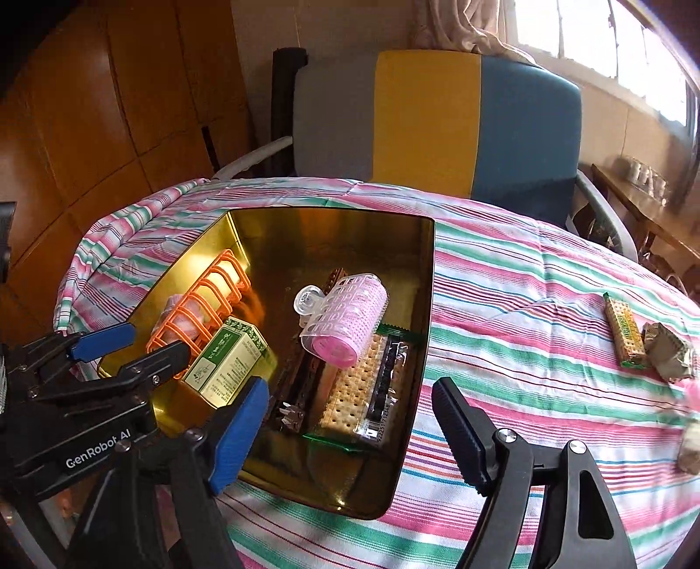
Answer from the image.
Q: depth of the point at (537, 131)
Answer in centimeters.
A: 56.0 centimeters
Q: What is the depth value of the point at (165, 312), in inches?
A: 8.3 inches
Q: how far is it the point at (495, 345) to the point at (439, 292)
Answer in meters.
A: 0.081 meters
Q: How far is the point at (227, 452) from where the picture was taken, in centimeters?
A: 7.0 centimeters
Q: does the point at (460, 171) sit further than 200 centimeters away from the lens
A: no
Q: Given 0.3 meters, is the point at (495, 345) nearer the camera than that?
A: yes
